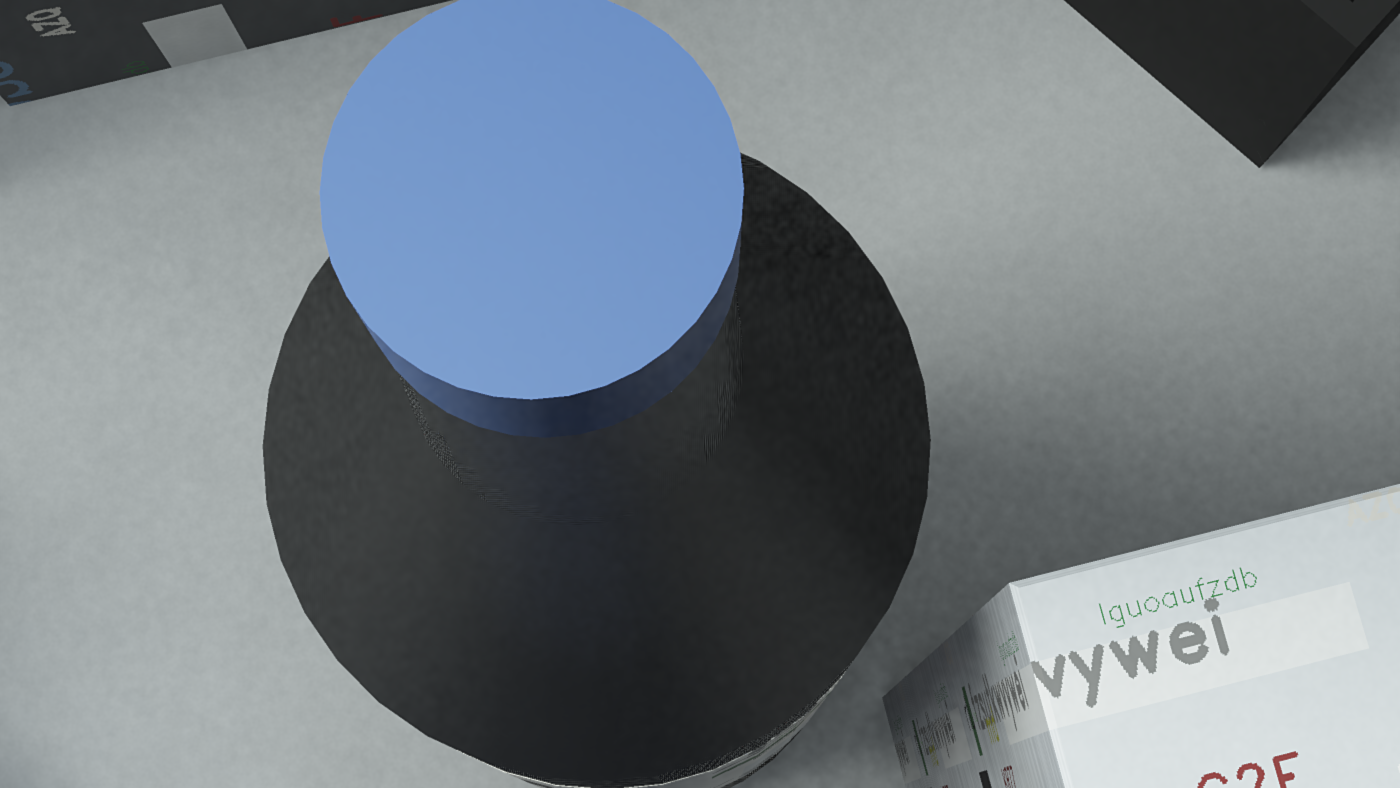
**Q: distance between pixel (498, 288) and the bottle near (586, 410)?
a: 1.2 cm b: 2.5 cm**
a

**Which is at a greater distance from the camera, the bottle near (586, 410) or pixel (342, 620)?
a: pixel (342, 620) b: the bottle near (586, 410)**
a

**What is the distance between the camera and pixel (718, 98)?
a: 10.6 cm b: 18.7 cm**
b

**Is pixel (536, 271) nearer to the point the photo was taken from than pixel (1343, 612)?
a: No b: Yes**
b

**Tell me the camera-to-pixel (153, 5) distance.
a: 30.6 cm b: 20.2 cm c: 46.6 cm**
c

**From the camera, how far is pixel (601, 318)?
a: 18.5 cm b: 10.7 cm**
a

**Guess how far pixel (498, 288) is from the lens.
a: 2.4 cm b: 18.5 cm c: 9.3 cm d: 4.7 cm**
b

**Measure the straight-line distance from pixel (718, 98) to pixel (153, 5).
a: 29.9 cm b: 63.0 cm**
a

